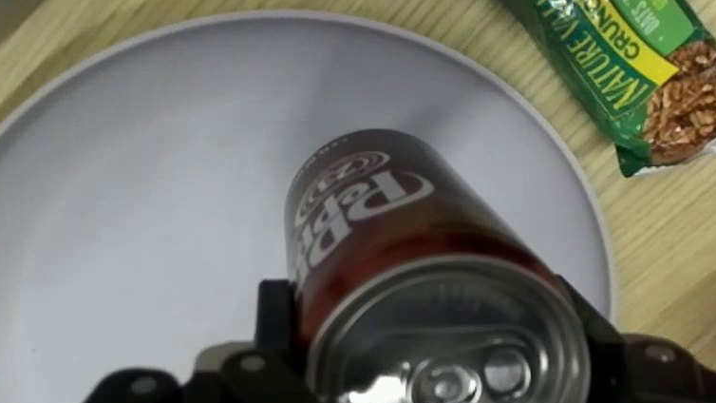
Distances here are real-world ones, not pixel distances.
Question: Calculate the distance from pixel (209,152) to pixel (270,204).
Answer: 3.0 cm or so.

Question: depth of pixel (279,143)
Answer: It's 24.8 cm away.

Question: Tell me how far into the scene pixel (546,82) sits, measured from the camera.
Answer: About 26.0 cm.

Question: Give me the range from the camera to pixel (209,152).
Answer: About 24.5 cm from the camera.

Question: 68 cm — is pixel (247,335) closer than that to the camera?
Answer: yep

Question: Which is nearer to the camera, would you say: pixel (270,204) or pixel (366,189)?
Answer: It looks like pixel (366,189) is nearer.

